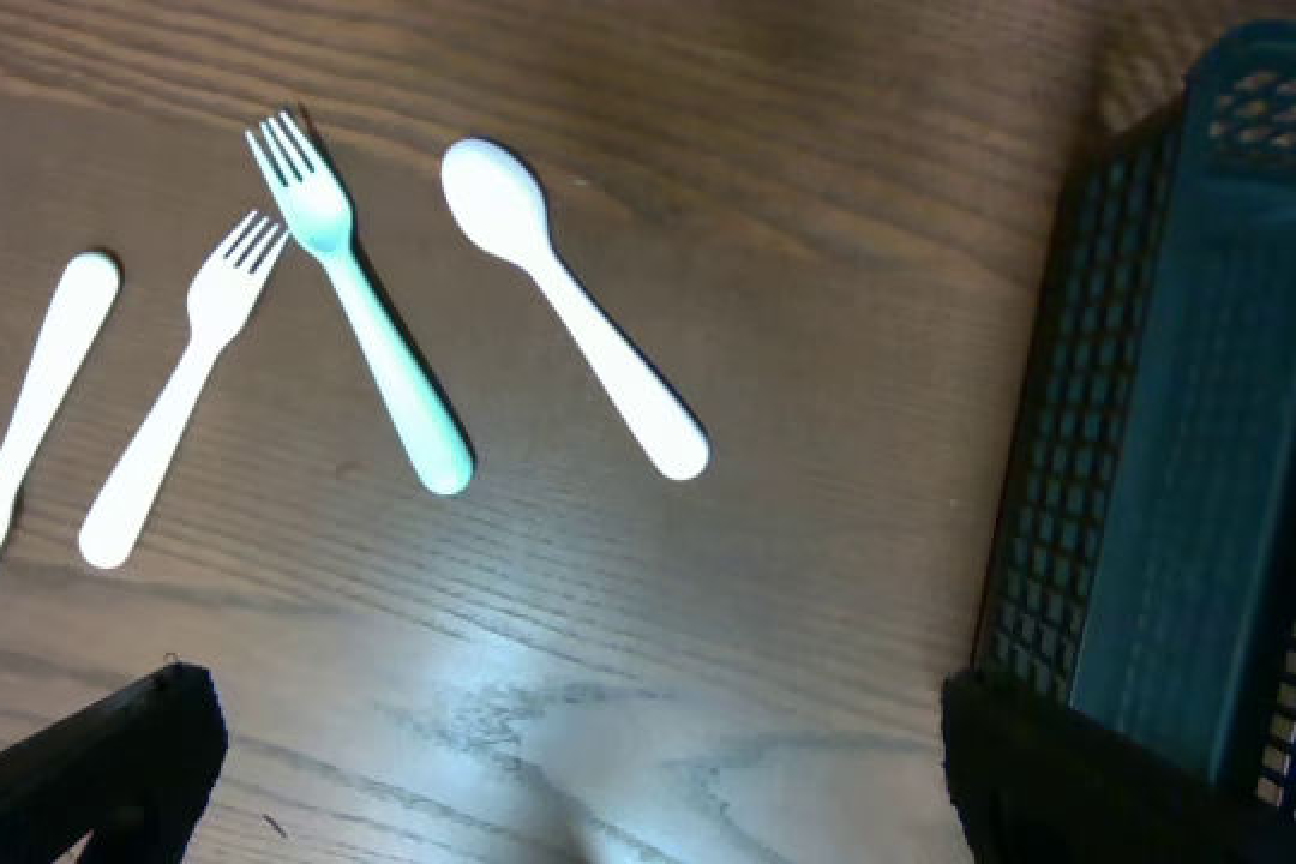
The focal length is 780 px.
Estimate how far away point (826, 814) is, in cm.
31.9
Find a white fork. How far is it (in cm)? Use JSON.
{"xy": [178, 394], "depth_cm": 31.7}
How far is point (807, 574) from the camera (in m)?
0.313
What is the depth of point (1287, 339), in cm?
29.4
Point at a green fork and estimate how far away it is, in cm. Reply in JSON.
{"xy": [363, 313], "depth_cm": 31.0}
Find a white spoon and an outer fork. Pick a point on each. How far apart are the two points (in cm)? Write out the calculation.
White spoon: at (579, 325), depth ≈ 30.9 cm
Outer fork: at (27, 421), depth ≈ 32.0 cm
Difference in the image plane ≈ 23.2 cm
Depth difference = 32.0 - 30.9 = 1.1 cm
Total distance = √(difference in the image plane² + depth difference²) = √(23.2² + 1.1²) = 23.2 cm
